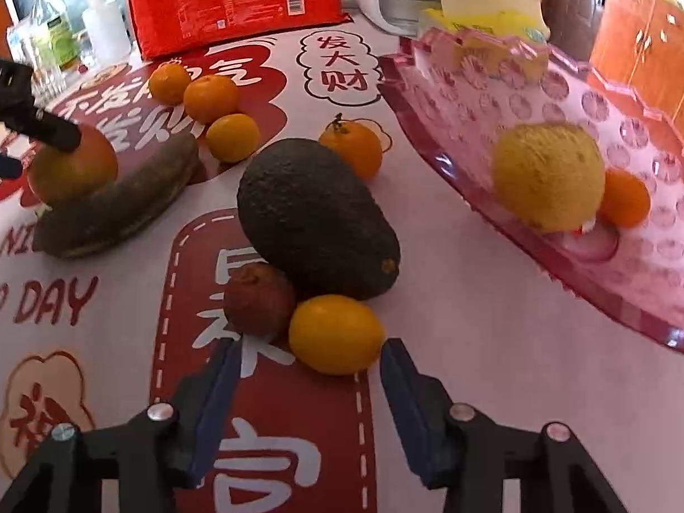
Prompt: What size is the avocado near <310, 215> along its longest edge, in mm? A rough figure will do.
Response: I'd guess 80 mm.

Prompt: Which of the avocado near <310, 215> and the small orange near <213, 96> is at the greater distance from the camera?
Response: Looks like the small orange.

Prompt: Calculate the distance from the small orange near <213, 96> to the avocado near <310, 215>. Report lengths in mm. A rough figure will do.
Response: Just about 168 mm.

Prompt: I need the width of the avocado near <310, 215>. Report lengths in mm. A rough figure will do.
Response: Around 50 mm across.

